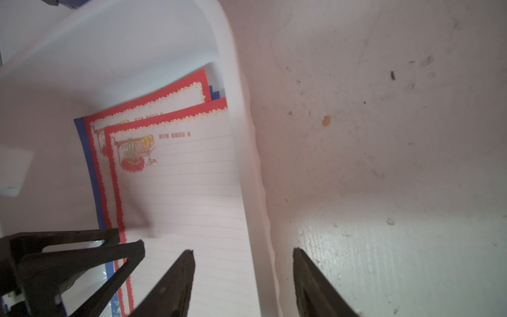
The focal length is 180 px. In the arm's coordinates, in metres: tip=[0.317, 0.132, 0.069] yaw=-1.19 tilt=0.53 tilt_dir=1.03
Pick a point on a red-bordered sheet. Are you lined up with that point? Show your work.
Red-bordered sheet: at (180, 208)
Spot straight below the gripper: (269, 219)
Offset right in the image ≈ -0.089 m
Offset up in the image ≈ 0.000 m
Image right, in the arm's axes = (cos(yaw), sin(yaw)) = (cos(-1.19), sin(-1.19)) = (0.372, -0.928)
Image up, in the arm's axes = (-sin(yaw), cos(yaw)) = (0.928, 0.372)
Move = offset right × image right + offset up × image up = -0.089 × (0.372, -0.928) + 0.000 × (0.928, 0.372) = (-0.033, 0.083) m
Target = tip + move = (0.317, 0.132) + (-0.033, 0.083) = (0.284, 0.215) m
Distance to move = √((-0.033)² + 0.083²) = 0.089 m
Lined up (within 0.02 m)? 0.089 ≥ 0.02, so no
